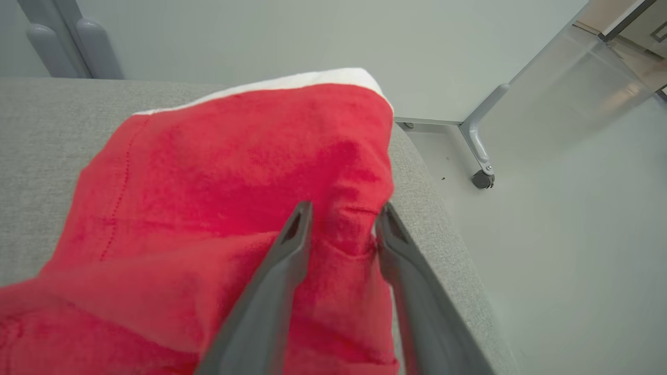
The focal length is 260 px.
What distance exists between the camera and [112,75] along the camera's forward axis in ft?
1.52

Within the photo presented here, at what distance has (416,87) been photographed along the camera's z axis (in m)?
0.64

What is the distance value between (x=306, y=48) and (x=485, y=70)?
0.45 meters

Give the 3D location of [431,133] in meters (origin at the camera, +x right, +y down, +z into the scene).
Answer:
(0.334, -0.179, 0.885)

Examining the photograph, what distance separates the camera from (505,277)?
0.63m

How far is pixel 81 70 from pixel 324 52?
432 mm

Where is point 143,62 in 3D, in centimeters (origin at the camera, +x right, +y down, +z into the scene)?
(-34.9, -22.7, 46.1)

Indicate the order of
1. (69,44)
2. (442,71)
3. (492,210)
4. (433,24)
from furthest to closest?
(492,210)
(442,71)
(433,24)
(69,44)

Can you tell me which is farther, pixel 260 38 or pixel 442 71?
pixel 442 71

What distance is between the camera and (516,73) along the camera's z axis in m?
0.65

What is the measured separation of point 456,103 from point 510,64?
0.15 meters

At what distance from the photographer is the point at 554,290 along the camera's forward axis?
66.5cm

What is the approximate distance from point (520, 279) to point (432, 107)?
506mm

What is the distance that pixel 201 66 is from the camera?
0.49 m

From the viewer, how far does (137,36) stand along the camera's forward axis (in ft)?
1.37

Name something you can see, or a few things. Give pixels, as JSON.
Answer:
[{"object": "grey cushion", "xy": [36, 135]}, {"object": "red garment", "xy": [235, 156]}]

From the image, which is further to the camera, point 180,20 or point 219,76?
point 219,76

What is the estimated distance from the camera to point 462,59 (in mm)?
586
